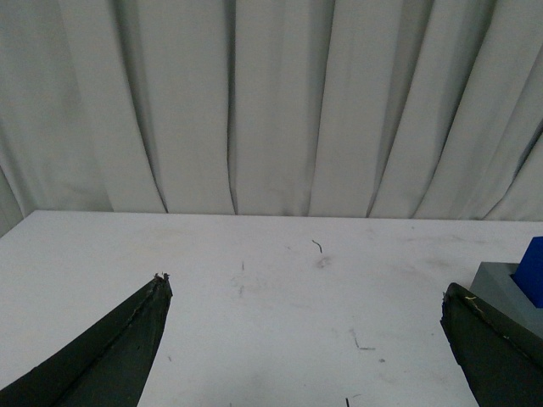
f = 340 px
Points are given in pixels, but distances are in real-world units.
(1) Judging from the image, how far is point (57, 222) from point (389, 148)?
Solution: Point (57, 222) and point (389, 148) sit about 0.574 m from each other.
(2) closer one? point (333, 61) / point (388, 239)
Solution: Weighing point (333, 61) against point (388, 239) for camera distance, the nearer is point (333, 61).
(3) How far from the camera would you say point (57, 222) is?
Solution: Point (57, 222) appears at a camera distance of 0.584 m.
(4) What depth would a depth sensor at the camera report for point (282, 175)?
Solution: Point (282, 175) lies at roughly 0.556 m from the camera.
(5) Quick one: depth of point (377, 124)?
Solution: Judging by eye, point (377, 124) is 0.496 m from the camera.
